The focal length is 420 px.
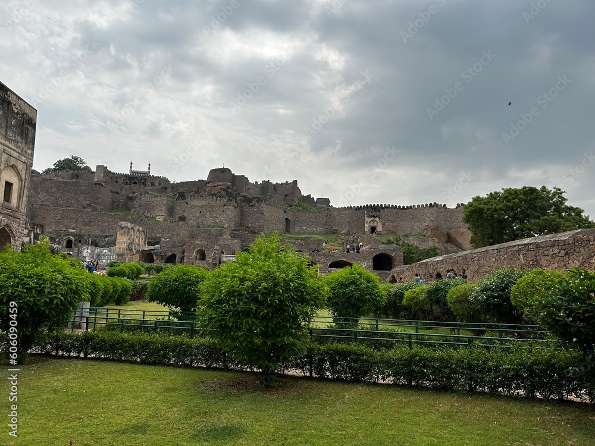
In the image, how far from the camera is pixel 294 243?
46.2 meters

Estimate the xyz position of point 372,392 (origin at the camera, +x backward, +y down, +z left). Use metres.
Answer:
(-7.23, 2.93, -1.29)

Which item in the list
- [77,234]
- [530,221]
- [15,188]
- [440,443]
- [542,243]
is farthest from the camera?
[77,234]

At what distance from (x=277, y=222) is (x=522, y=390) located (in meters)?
50.4

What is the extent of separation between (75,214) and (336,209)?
34170 mm

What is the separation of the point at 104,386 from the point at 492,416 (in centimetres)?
631

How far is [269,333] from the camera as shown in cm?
714

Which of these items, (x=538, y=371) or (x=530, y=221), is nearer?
(x=538, y=371)

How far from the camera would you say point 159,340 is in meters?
9.12

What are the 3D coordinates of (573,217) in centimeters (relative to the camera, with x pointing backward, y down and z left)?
(-2992, -36, -1972)

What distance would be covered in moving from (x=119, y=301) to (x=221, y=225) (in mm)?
33325

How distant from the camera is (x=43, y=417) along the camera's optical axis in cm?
585

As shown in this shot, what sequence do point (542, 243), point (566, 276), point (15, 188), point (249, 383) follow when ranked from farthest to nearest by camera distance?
point (15, 188) → point (542, 243) → point (249, 383) → point (566, 276)

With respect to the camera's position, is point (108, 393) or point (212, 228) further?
point (212, 228)

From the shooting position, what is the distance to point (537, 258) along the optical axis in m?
11.7

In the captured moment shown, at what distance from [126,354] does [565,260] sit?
35.3 ft

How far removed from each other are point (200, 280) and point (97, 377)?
544 centimetres

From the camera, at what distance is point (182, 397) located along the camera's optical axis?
22.3 ft

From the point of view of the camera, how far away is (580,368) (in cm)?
576

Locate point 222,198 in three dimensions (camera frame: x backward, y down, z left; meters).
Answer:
(-54.84, -3.24, 9.86)

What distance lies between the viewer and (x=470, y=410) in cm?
618

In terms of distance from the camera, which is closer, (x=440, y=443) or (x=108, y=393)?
(x=440, y=443)

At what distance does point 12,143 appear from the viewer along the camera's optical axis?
20578 mm
